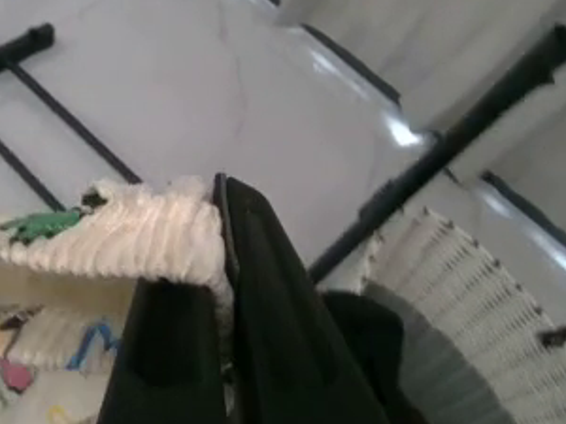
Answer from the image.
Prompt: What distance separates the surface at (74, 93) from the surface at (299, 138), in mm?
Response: 501 millimeters

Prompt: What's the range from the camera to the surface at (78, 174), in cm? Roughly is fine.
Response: 110 centimeters

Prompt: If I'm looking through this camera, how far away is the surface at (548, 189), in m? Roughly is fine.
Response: 1.51 meters

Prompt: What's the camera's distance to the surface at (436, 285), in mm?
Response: 859 millimeters

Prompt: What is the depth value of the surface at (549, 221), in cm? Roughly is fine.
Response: 156 centimeters

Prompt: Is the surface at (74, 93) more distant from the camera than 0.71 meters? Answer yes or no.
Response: yes

